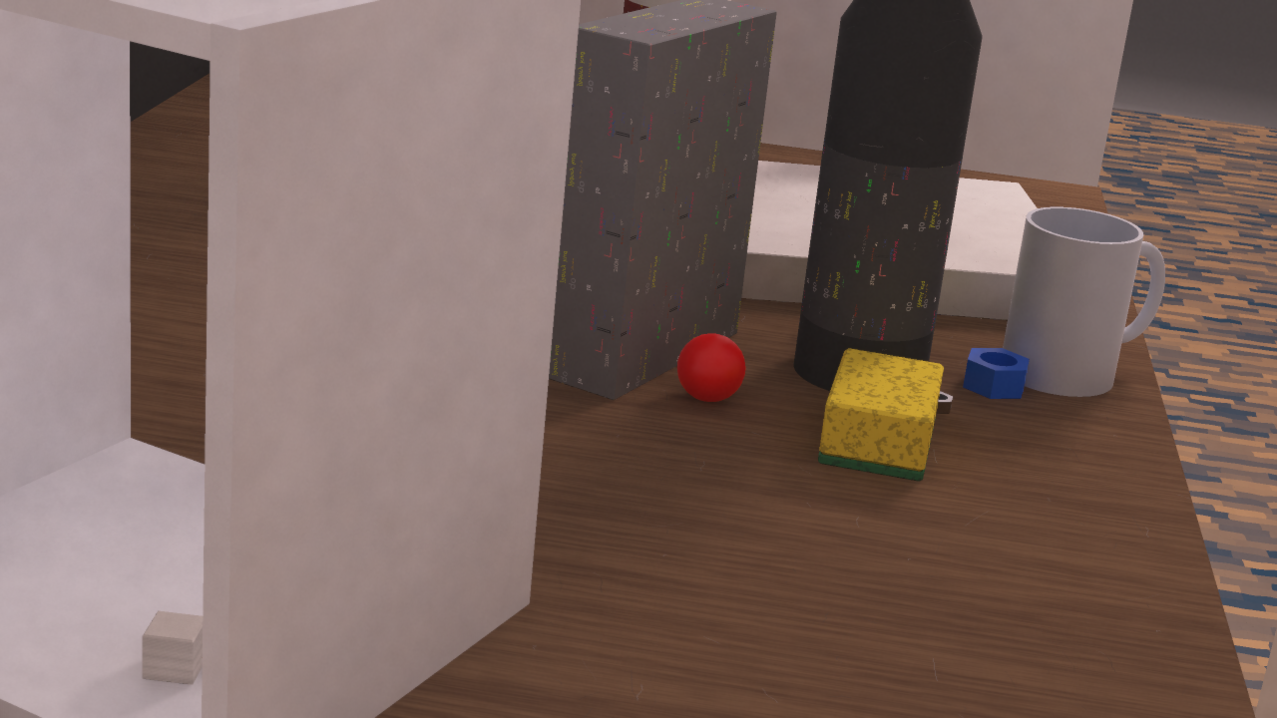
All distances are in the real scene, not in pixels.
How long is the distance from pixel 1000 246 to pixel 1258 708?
74.6cm

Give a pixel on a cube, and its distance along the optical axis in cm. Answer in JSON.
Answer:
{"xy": [173, 648], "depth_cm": 81.6}

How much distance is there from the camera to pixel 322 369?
73.1 centimetres

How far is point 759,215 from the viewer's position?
1.457 m

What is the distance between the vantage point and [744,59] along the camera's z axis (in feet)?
3.984

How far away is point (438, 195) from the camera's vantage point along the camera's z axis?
2.531 ft

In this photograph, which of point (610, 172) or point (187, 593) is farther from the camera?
point (610, 172)

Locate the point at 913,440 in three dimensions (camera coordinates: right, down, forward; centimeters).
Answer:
(15.9, 4.7, 111.1)

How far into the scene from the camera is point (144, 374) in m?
1.157

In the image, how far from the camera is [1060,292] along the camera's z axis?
4.090ft

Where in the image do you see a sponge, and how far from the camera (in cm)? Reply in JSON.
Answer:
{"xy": [881, 414], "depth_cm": 111.1}

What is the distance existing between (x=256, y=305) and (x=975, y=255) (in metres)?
0.830

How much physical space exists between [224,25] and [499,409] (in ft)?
0.889

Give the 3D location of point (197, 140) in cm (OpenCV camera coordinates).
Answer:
(-37.5, -18.6, 162.6)

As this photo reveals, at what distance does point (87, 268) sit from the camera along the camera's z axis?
3.214ft

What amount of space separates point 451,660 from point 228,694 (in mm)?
169

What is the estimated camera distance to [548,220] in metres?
0.858

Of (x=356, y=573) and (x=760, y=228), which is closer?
(x=356, y=573)

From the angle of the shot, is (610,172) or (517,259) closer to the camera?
(517,259)
